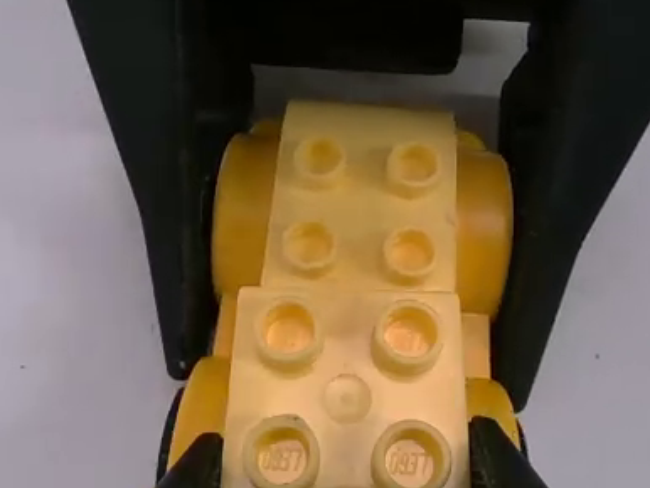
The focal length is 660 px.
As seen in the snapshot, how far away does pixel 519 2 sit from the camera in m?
0.12

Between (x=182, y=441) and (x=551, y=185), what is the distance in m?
0.07

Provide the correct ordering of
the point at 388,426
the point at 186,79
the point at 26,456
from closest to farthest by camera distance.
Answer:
the point at 388,426 < the point at 186,79 < the point at 26,456

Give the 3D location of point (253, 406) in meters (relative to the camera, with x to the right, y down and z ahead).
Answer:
(-0.010, 0.022, 0.088)

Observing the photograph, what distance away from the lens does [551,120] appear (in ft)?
0.35

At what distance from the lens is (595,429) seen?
13.7 cm

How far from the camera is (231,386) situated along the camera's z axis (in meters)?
0.09

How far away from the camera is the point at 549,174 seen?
10.8 centimetres

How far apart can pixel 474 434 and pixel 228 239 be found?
5.6 cm

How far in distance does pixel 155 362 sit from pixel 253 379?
2.31 inches

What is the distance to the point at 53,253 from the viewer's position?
0.15 m

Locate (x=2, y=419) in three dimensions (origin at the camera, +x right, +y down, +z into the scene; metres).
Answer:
(-0.067, 0.037, 0.137)

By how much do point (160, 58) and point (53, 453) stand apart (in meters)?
0.08

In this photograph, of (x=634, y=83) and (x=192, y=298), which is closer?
(x=634, y=83)

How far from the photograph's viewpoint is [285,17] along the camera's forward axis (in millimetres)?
146

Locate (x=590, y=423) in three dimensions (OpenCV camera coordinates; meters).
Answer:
(0.055, 0.037, 0.138)

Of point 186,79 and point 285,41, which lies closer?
point 186,79

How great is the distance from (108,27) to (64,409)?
79 mm

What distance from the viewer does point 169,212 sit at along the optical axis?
117 mm

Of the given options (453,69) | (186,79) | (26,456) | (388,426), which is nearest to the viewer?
(388,426)

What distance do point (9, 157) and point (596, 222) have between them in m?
0.14

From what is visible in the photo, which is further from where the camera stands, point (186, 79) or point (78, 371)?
point (78, 371)

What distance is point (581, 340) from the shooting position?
145 millimetres
